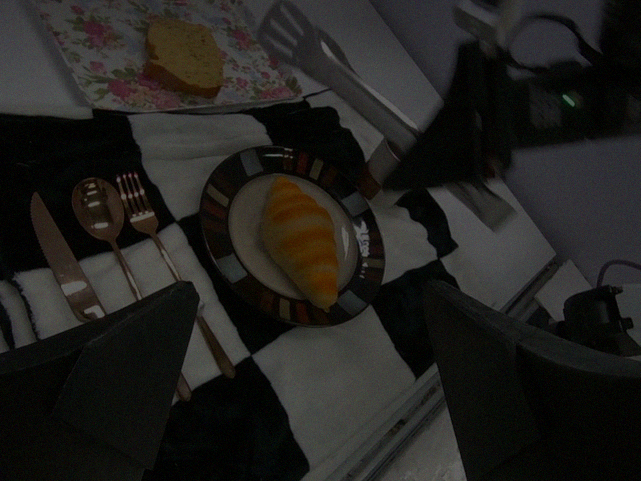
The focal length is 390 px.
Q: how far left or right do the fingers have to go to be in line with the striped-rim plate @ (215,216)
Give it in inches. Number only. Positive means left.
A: 3.9
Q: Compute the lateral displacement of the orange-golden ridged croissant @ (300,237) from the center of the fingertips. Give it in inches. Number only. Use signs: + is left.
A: 0.6
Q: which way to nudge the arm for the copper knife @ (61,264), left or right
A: left
